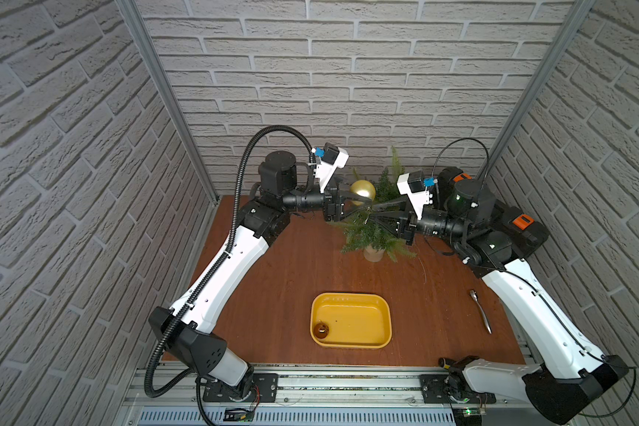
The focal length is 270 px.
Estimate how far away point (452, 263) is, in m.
1.021
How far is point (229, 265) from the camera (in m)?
0.453
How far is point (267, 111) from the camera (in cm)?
95.7
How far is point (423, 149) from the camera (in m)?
1.078
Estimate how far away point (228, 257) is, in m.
0.458
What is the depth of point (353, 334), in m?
0.840
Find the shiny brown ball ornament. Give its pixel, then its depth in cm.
(321, 330), 82.2 cm
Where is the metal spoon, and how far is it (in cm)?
(489, 329), 85.3 cm
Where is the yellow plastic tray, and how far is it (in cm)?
(353, 321), 87.8 cm
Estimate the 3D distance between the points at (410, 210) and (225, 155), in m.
0.844
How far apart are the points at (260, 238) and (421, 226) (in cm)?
31.8
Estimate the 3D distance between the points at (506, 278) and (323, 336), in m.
0.553
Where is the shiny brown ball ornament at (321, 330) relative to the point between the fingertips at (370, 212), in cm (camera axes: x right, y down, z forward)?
-11.7, 35.1, 22.2
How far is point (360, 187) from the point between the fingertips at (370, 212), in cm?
6.3
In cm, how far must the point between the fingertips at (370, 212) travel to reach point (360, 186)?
6.5
